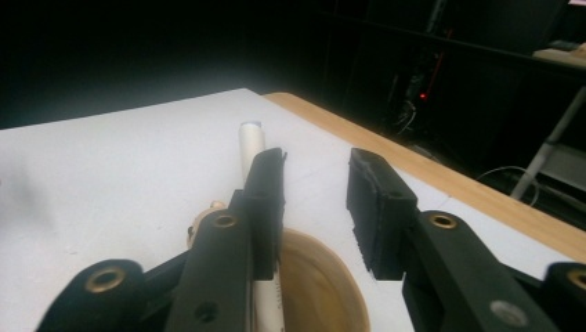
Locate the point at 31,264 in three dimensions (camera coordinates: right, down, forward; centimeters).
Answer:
(-18.5, 7.0, 21.1)

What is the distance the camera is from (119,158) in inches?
13.01

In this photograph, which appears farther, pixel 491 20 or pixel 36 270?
pixel 491 20

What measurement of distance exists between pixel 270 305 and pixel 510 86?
5.157 feet

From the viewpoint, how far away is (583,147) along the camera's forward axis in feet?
4.002

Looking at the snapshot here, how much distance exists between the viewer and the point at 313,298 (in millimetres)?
164

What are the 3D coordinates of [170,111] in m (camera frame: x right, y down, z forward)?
(-0.181, -0.081, 0.446)

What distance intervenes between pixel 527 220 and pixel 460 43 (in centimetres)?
75.7

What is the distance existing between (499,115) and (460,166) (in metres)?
0.336

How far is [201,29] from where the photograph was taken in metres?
0.700

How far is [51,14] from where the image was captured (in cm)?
47.3

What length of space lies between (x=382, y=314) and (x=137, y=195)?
9.22 inches

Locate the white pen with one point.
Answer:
[253,148]

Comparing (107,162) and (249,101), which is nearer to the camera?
(107,162)

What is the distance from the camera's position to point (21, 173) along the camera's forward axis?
29.3 centimetres

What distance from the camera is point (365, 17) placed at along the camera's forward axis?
122.8cm

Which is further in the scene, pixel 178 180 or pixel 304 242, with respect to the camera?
pixel 178 180

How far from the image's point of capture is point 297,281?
0.548 feet

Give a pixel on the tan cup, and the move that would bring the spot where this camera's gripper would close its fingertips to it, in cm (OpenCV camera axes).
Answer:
(325, 291), offset (0.8, 5.8, 4.3)
